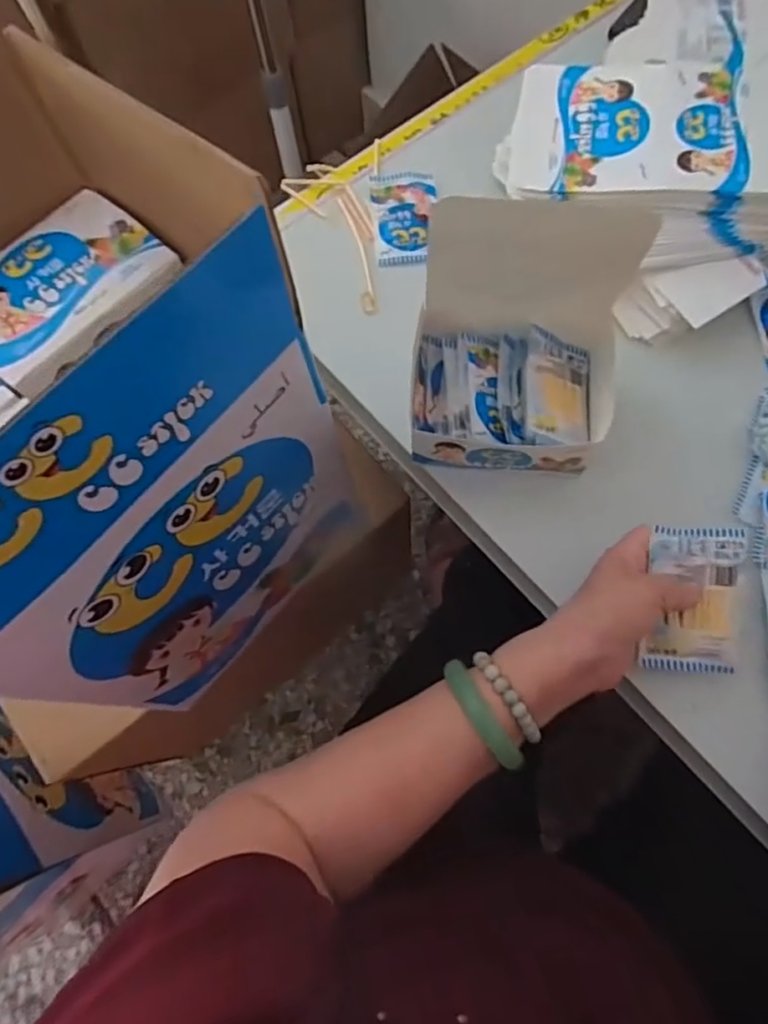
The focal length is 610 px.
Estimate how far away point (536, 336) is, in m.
0.366
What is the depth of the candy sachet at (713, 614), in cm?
42.3
